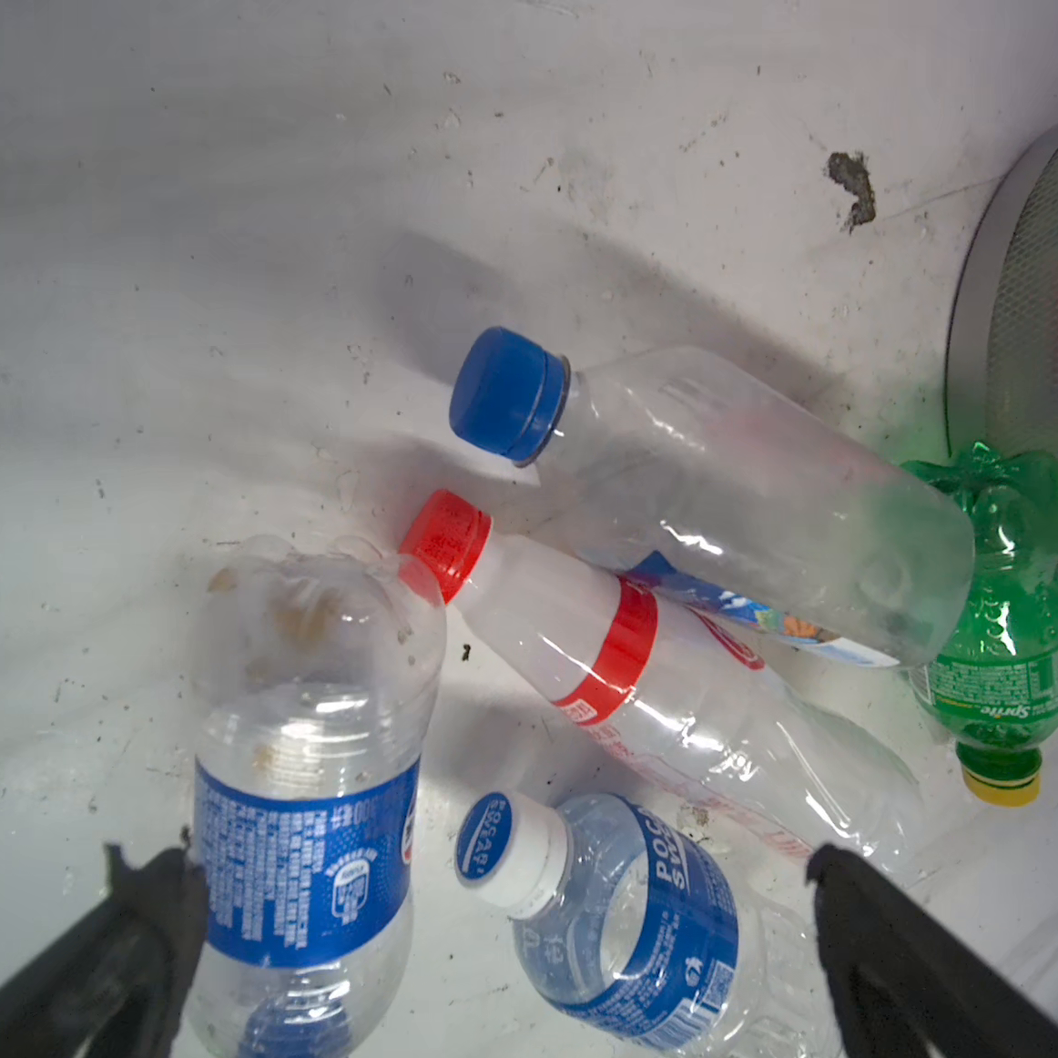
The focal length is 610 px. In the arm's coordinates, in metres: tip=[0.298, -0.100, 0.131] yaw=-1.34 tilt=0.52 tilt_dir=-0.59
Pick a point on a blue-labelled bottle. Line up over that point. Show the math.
Blue-labelled bottle: at (307, 757)
Spot straight below the gripper: (421, 728)
Offset right in the picture ≈ -0.027 m
Offset up in the picture ≈ 0.000 m
Picture right, in the arm's axes = (cos(yaw), sin(yaw)) = (cos(-1.34), sin(-1.34)) = (0.229, -0.973)
Picture up, in the arm's axes = (-sin(yaw), cos(yaw)) = (0.973, 0.229)
Move = offset right × picture right + offset up × picture up = -0.027 × (0.229, -0.973) + 0.000 × (0.973, 0.229) = (-0.006, 0.026) m
Goal = tip + move = (0.298, -0.100) + (-0.006, 0.026) = (0.292, -0.074) m
Distance to move = √((-0.006)² + 0.026²) = 0.027 m
Lined up to begin with (within 0.02 m)? 0.027 ≥ 0.02, so no
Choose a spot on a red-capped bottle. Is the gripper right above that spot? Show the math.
Red-capped bottle: at (600, 652)
Spot straight below the gripper: (421, 728)
Offset right in the picture ≈ 0.057 m
Offset up in the picture ≈ 0.007 m
Picture right, in the arm's axes = (cos(yaw), sin(yaw)) = (cos(-1.34), sin(-1.34)) = (0.229, -0.973)
Picture up, in the arm's axes = (-sin(yaw), cos(yaw)) = (0.973, 0.229)
Move = offset right × picture right + offset up × picture up = 0.057 × (0.229, -0.973) + 0.007 × (0.973, 0.229) = (0.020, -0.054) m
Goal = tip + move = (0.298, -0.100) + (0.020, -0.054) = (0.318, -0.154) m
Distance to move = √(0.020² + (-0.054)²) = 0.058 m
Lined up (within 0.02 m)? 0.058 ≥ 0.02, so no
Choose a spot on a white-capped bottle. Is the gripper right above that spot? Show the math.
White-capped bottle: at (639, 927)
Spot straight below the gripper: (421, 728)
Offset right in the picture ≈ 0.066 m
Offset up in the picture ≈ -0.071 m
Picture right, in the arm's axes = (cos(yaw), sin(yaw)) = (cos(-1.34), sin(-1.34)) = (0.229, -0.973)
Picture up, in the arm's axes = (-sin(yaw), cos(yaw)) = (0.973, 0.229)
Move = offset right × picture right + offset up × picture up = 0.066 × (0.229, -0.973) + (-0.071) × (0.973, 0.229) = (-0.054, -0.080) m
Goal = tip + move = (0.298, -0.100) + (-0.054, -0.080) = (0.244, -0.180) m
Distance to move = √((-0.054)² + (-0.080)²) = 0.097 m
Lined up (within 0.02 m)? 0.097 ≥ 0.02, so no
